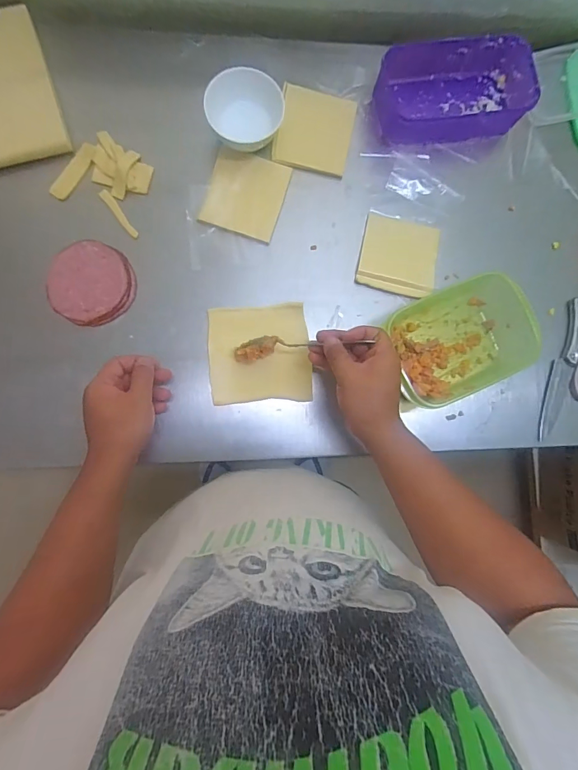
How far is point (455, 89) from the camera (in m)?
0.530
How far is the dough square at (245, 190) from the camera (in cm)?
52.8
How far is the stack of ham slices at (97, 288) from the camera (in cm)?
49.7
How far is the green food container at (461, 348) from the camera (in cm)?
51.3
